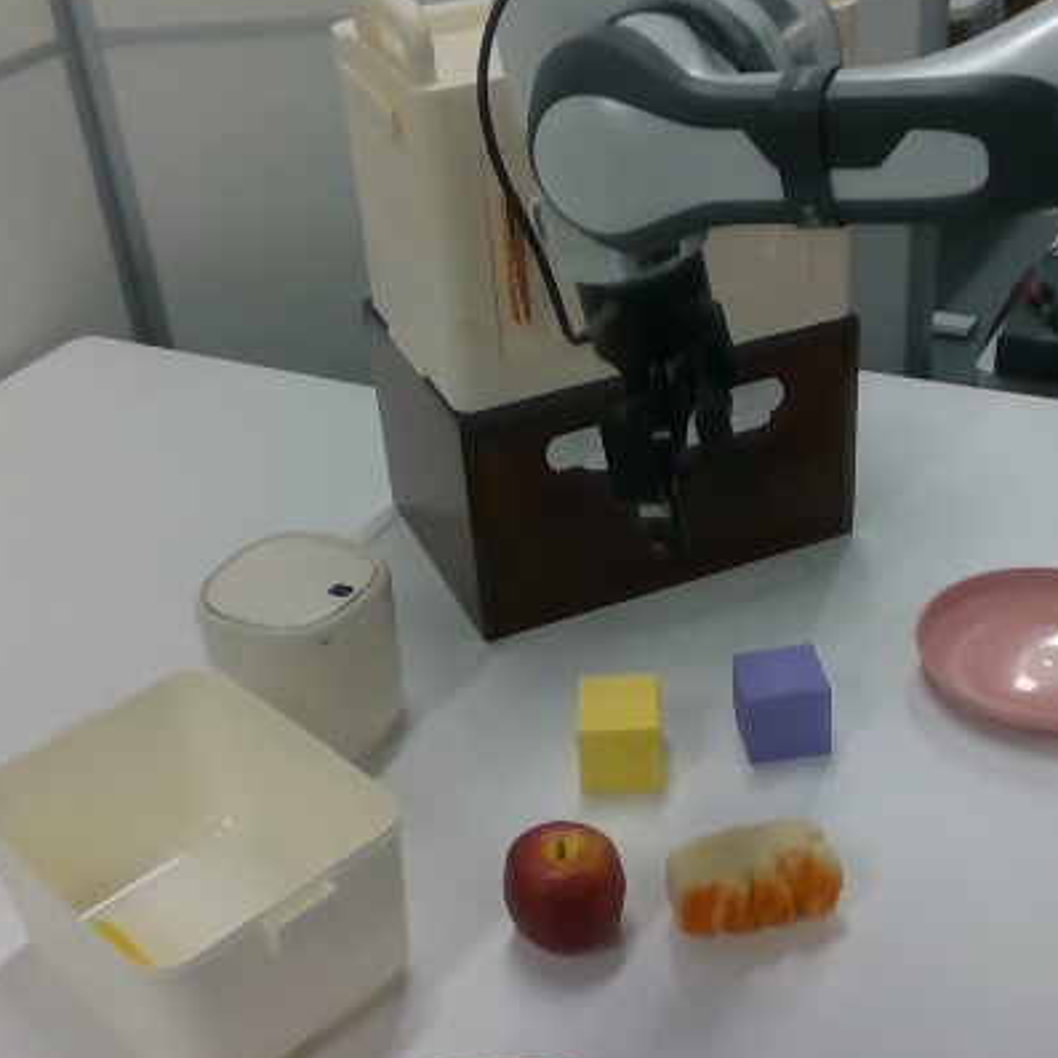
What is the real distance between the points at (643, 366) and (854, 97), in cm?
27.4
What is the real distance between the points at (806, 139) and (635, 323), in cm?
23.4
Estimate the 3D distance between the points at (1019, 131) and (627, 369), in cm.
32.0
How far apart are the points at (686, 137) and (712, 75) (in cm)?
3.0
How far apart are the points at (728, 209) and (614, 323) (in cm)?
19.4
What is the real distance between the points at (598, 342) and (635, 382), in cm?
3.2
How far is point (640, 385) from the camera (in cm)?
93.1
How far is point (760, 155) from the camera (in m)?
0.70
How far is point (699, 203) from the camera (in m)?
0.73
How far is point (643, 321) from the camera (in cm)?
90.7
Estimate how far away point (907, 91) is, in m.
0.66
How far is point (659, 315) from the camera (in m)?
0.91
